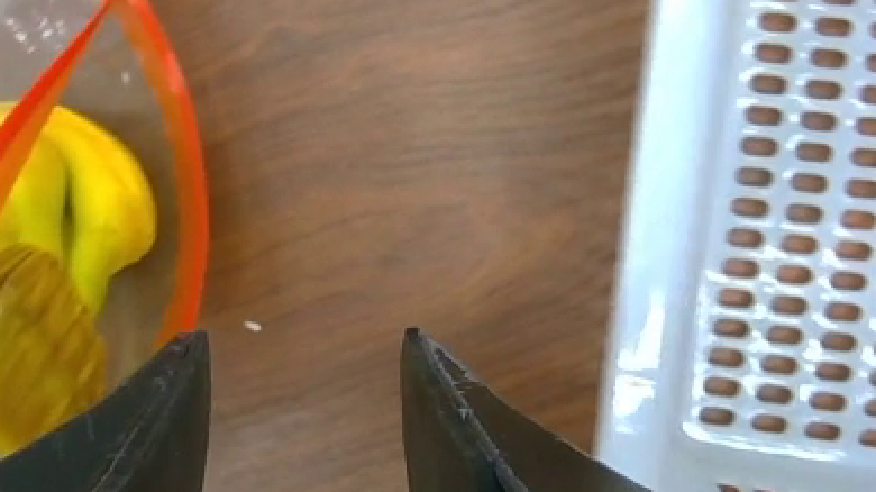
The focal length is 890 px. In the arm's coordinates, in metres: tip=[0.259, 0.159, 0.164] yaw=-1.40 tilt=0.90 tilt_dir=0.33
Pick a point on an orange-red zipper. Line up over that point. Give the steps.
Orange-red zipper: pixel (185, 176)
Where the gripper would land: (394, 303)
Offset right in the picture: about -0.070 m
Offset up in the picture: about 0.042 m
Picture right, in the arm's axes = (cos(yaw), sin(yaw)) = (cos(-1.40), sin(-1.40)) = (0.170, -0.985)
Picture up, in the arm's axes = (-sin(yaw), cos(yaw)) = (0.985, 0.170)
Move = offset right * picture right + offset up * picture up = -0.070 * (0.170, -0.985) + 0.042 * (0.985, 0.170) = (0.029, 0.076) m
New position = tip + move = (0.259, 0.159) + (0.029, 0.076) = (0.288, 0.235) m
Distance to move = sqrt(0.029^2 + 0.076^2) = 0.081 m
Lined up already (within 0.02 m)? 0.081 >= 0.02, so no
